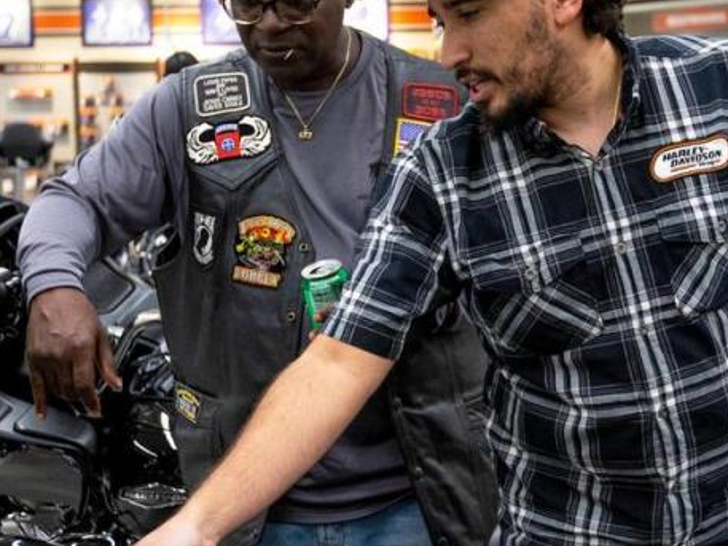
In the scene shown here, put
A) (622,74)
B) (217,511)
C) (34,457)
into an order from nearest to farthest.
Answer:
(217,511), (622,74), (34,457)

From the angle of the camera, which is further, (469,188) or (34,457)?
(34,457)

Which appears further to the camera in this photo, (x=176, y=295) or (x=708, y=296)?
(x=176, y=295)

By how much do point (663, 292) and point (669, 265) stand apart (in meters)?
0.03

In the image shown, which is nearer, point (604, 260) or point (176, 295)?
point (604, 260)

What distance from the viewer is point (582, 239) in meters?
1.48

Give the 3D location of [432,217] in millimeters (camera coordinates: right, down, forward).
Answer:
(82, -66, 1523)

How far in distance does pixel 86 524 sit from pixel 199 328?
1.76ft

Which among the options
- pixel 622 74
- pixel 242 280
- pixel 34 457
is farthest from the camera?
pixel 34 457

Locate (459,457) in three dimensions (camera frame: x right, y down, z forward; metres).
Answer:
(0.14, 0.26, 1.81)

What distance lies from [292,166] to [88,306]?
38 centimetres

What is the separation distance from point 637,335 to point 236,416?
657 millimetres

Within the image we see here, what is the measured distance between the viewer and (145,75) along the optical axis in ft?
56.6

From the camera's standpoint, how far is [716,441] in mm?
1506

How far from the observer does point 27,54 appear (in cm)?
1757

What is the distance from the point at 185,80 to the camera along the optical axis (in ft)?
6.39

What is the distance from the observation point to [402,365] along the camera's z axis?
1800 millimetres

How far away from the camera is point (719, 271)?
4.90 feet

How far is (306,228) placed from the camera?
1.85 metres

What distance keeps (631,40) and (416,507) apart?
73cm

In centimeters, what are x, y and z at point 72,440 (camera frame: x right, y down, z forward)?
(-47, 27, 211)

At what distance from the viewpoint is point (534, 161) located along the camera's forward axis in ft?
4.97

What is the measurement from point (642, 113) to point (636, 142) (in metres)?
0.04
